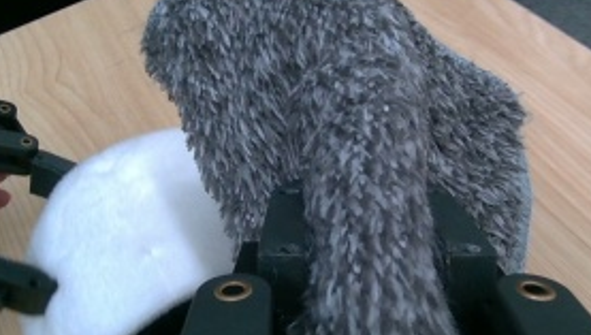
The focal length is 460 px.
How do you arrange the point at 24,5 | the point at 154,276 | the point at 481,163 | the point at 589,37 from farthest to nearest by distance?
the point at 589,37 > the point at 24,5 > the point at 154,276 > the point at 481,163

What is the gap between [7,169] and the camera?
0.220 meters

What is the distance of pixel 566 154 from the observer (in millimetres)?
296

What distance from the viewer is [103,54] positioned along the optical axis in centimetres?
40.1

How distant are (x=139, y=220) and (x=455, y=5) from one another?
33.3 centimetres

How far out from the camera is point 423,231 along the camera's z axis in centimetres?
7.7

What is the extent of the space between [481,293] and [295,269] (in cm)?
3.1

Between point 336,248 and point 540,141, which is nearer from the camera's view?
point 336,248

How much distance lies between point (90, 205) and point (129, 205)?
1.7 cm

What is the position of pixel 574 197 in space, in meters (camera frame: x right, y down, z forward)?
(0.174, 0.019, 0.278)

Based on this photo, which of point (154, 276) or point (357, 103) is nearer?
point (357, 103)

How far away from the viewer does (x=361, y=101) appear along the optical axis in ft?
0.304

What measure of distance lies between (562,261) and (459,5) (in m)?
0.238

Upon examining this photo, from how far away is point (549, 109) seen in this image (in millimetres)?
320

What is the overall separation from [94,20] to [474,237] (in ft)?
1.425

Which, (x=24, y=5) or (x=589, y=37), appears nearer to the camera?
(x=24, y=5)

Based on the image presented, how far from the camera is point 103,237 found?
0.581 feet

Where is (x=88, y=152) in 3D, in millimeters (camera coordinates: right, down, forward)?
(-147, -10, 339)

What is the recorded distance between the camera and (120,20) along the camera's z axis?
427 mm

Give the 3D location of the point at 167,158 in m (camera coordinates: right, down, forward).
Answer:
(-0.052, -0.003, 0.192)

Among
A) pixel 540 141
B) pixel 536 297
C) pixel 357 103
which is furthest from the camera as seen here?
pixel 540 141

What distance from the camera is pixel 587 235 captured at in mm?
262

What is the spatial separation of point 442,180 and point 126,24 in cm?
38.1
